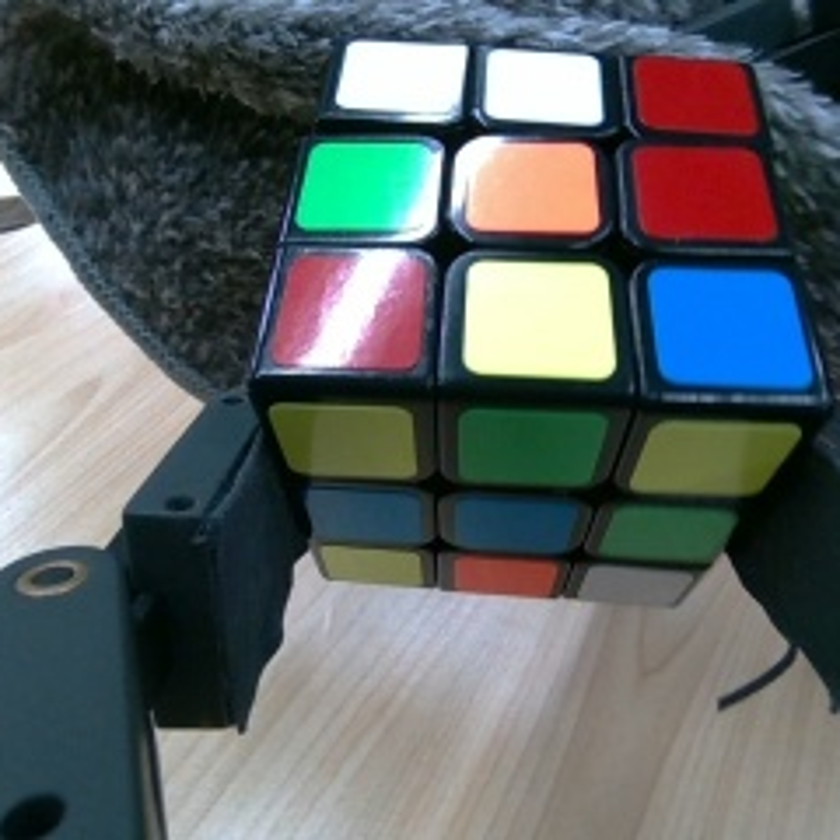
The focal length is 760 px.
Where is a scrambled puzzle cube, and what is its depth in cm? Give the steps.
Location: (544, 390)
Opposite edges: (268, 306), (812, 340)
Size in the image = √((812 − 268)² + (340 − 306)²) = 545 px
Real size ≈ 5.8 cm
Distance from the camera = focal length × real size ÷ size in the image = 760 × 5.8 ÷ 545 = 8.1 cm
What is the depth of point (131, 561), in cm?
7.3
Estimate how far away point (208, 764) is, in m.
0.177
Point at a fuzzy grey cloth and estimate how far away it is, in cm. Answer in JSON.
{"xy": [141, 96], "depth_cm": 12.8}
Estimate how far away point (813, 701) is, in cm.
18.9
